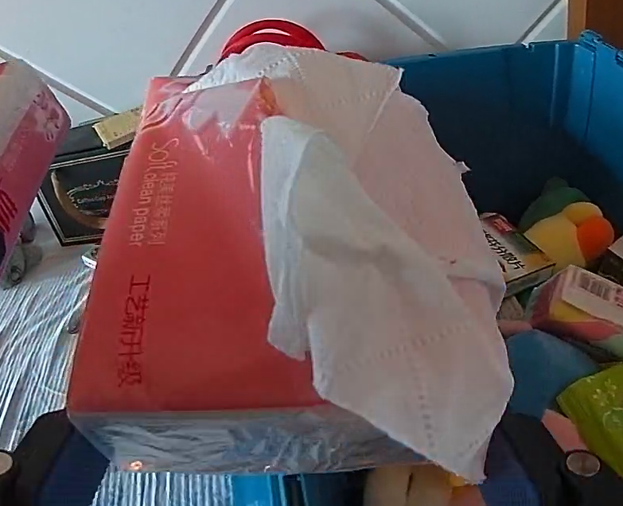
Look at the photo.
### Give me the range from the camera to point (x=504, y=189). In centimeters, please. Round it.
Roughly 55 cm.

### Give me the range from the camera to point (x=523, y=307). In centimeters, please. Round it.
Roughly 37 cm.

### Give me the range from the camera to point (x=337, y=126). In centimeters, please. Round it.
Roughly 9 cm.

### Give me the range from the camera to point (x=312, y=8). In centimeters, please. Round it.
Roughly 69 cm.

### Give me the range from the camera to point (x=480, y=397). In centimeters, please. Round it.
Roughly 7 cm.

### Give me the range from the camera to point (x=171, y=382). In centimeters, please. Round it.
Roughly 8 cm.

